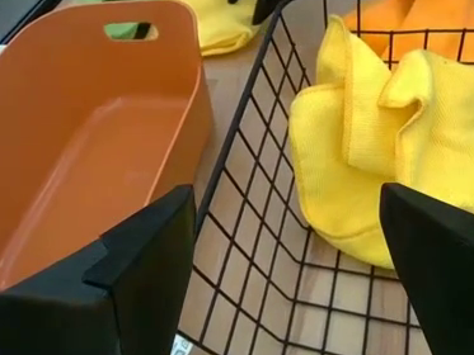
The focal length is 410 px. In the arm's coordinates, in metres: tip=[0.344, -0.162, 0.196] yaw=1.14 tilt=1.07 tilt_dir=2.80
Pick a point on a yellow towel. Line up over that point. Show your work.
Yellow towel: at (419, 126)
Going straight down, the gripper lands: below the picture
Gap right in the picture ≈ 0.081 m
Gap up in the picture ≈ 0.119 m
Picture right, in the arm's axes = (cos(yaw), sin(yaw)) = (cos(1.14), sin(1.14)) = (0.418, 0.909)
Picture up, in the arm's axes = (-sin(yaw), cos(yaw)) = (-0.909, 0.418)
Move = gap right × picture right + gap up × picture up = 0.081 × (0.418, 0.909) + 0.119 × (-0.909, 0.418) = (-0.074, 0.123) m
Target = tip + move = (0.344, -0.162) + (-0.074, 0.123) = (0.270, -0.039) m
Distance to move = √((-0.074)² + 0.123²) = 0.144 m
Lined up to begin with (within 0.02 m)? 0.144 ≥ 0.02, so no
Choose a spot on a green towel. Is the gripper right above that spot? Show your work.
Green towel: at (118, 33)
Going straight down, the gripper lands: below the picture
Gap right in the picture ≈ -0.171 m
Gap up in the picture ≈ 0.307 m
Picture right, in the arm's axes = (cos(yaw), sin(yaw)) = (cos(1.14), sin(1.14)) = (0.418, 0.909)
Picture up, in the arm's axes = (-sin(yaw), cos(yaw)) = (-0.909, 0.418)
Move = gap right × picture right + gap up × picture up = -0.171 × (0.418, 0.909) + 0.307 × (-0.909, 0.418) = (-0.351, -0.027) m
Target = tip + move = (0.344, -0.162) + (-0.351, -0.027) = (-0.007, -0.189) m
Distance to move = √((-0.351)² + (-0.027)²) = 0.352 m
Lined up (within 0.02 m)? 0.352 ≥ 0.02, so no
